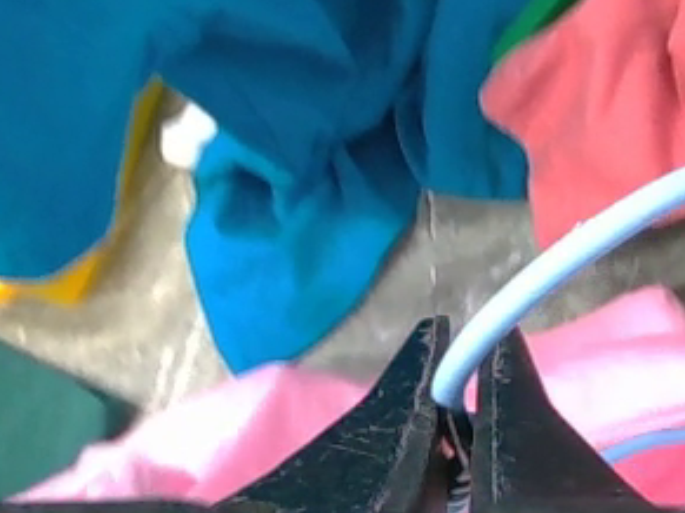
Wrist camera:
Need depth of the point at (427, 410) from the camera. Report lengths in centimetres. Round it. It's 10 centimetres away.
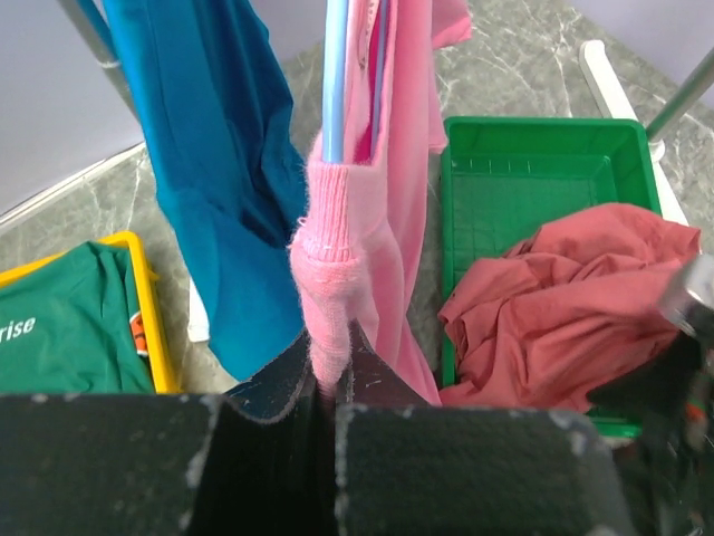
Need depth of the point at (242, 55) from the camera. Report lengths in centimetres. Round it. It's 49 centimetres away.
